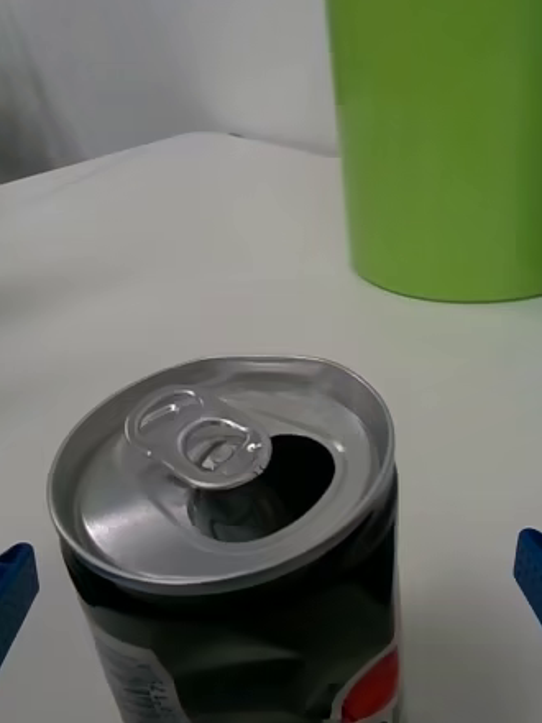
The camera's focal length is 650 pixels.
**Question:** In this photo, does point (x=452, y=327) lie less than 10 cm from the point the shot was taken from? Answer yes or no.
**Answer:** no

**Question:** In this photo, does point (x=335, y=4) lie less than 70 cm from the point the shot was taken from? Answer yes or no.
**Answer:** yes

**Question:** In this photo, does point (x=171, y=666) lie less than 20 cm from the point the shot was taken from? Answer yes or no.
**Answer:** yes

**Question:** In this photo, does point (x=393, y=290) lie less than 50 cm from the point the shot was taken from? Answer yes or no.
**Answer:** yes

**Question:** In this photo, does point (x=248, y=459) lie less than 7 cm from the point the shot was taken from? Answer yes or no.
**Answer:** no

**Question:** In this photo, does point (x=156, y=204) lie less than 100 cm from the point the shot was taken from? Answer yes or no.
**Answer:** yes

